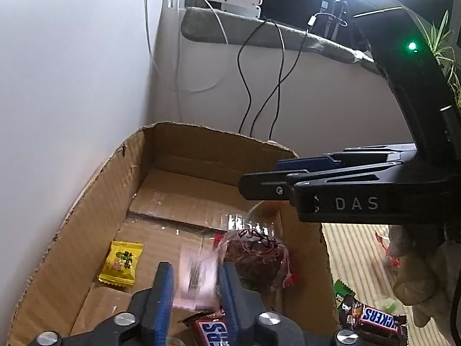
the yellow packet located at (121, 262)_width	2.4 cm.
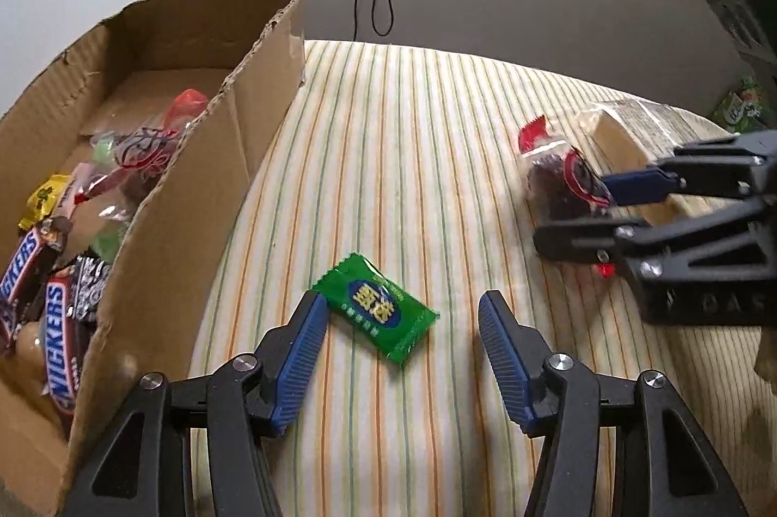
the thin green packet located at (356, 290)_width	2.1 cm.
